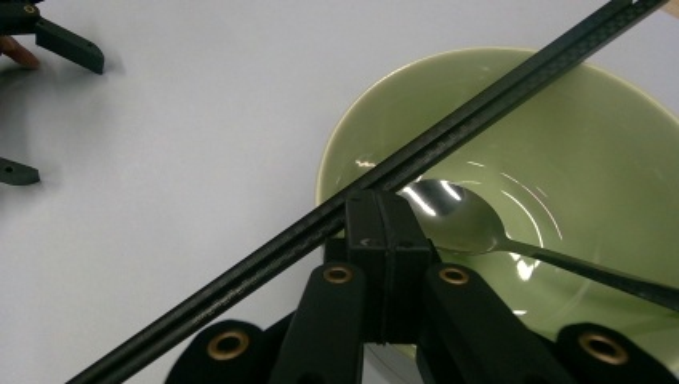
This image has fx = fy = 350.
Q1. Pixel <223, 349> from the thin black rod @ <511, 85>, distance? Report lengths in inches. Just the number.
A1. 4.3

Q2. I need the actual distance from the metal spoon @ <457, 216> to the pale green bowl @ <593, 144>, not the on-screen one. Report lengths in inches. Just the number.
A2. 2.3

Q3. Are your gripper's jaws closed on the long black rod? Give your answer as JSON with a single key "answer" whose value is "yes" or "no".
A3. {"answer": "yes"}

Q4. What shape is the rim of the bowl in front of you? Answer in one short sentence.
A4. The bowl's rim is round.

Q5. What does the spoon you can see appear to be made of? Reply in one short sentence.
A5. The spoon seems to be made of shiny metal.

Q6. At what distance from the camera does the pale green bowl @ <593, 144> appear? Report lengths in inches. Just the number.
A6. 5.3

